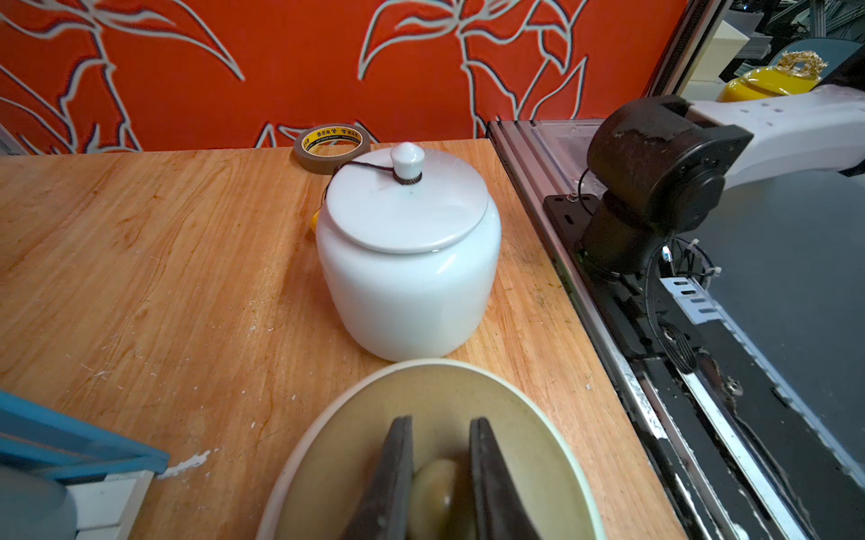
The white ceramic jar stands 5 in high.
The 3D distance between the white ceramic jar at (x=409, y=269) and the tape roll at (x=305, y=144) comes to 14 in.
